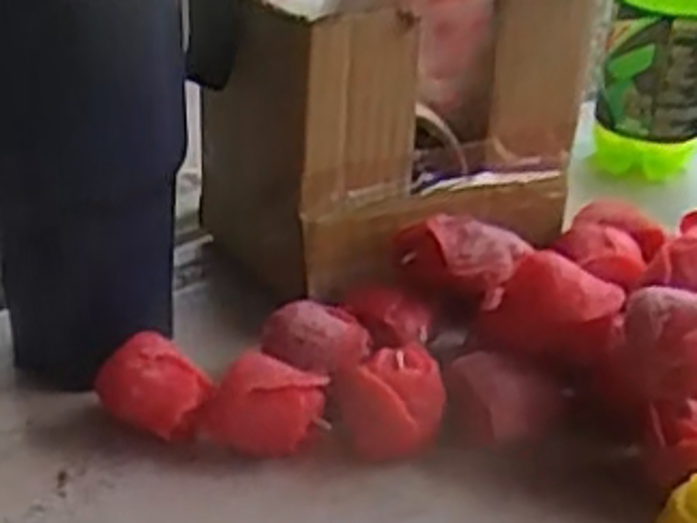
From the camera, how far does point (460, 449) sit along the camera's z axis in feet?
1.505

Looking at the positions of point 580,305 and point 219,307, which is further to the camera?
point 219,307

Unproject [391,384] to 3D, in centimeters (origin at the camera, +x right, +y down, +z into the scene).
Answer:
(1.5, 4.6, 45.3)

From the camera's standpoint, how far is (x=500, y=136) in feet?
1.835

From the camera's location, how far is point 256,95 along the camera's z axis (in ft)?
1.762

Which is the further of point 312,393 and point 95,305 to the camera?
point 95,305

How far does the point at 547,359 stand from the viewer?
0.478 m

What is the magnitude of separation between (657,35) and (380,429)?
0.291 m

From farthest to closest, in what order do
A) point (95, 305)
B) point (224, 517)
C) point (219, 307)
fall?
point (219, 307) > point (95, 305) > point (224, 517)

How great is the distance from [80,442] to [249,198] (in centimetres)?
16.3

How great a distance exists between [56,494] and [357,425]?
11.5 cm

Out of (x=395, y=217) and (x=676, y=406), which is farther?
(x=395, y=217)

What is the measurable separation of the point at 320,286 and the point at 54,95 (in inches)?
5.87

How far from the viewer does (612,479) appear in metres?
0.472

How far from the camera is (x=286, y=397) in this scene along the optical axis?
446 mm

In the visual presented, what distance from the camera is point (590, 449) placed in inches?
18.85

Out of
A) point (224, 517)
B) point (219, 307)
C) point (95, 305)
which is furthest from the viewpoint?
point (219, 307)

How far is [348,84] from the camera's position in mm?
500

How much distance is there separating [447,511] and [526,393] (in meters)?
0.060

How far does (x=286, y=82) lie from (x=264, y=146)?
0.043m

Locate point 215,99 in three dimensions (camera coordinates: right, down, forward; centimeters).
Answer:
(-6.0, -7.3, 53.9)

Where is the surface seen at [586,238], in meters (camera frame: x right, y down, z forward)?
(0.105, -0.010, 0.560)

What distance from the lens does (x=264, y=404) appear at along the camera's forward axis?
1.466ft
